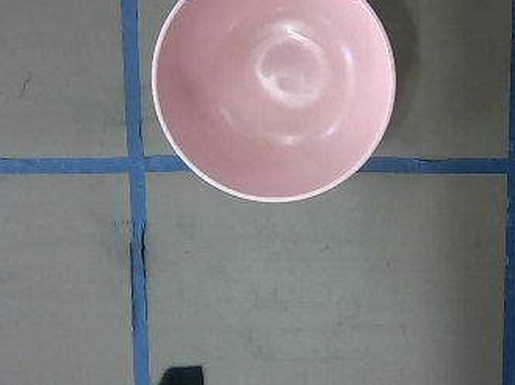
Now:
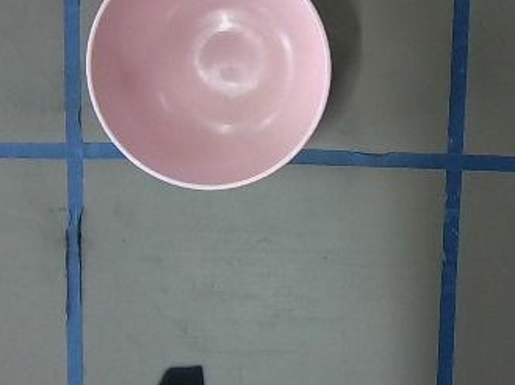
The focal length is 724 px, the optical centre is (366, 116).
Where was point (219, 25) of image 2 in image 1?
[281, 37]
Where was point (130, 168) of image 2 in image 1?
[193, 180]
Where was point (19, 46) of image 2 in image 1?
[79, 62]
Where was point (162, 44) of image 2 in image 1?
[221, 57]
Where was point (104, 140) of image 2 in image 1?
[166, 153]
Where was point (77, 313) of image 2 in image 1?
[142, 325]
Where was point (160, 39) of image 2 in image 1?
[220, 52]
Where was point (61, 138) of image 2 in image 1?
[123, 152]
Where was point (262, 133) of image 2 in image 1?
[323, 143]
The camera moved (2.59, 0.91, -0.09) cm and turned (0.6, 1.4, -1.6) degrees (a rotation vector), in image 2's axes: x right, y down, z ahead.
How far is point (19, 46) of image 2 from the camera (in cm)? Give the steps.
Same point in image 1: (79, 62)
Lens distortion: small
Corrected for the turn = (79, 62) rotated by (-0.6, -1.4, 1.6) degrees = (60, 61)
Parallax in x = 60 - 19 = 41 px
Pixels from centre = 60 - 366 = -306 px
Depth = (focal length × move right - pixels from centre × move ahead) / parallax = (724 × 2.59 - (-306) × (-0.09)) / 41 = (1875.16 - 27.54) / 41 = 1847.62 / 41 = 45.1 cm
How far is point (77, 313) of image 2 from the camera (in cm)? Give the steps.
Same point in image 1: (142, 325)
Lens distortion: small
Corrected for the turn = (142, 325) rotated by (-0.6, -1.4, 1.6) degrees = (116, 328)
Parallax in x = 116 - 77 = 39 px
Pixels from centre = 116 - 366 = -250 px
Depth = (focal length × move right - pixels from centre × move ahead) / parallax = (724 × 2.59 - (-250) × (-0.09)) / 39 = (1875.16 - 22.5) / 39 = 1852.66 / 39 = 47.5 cm
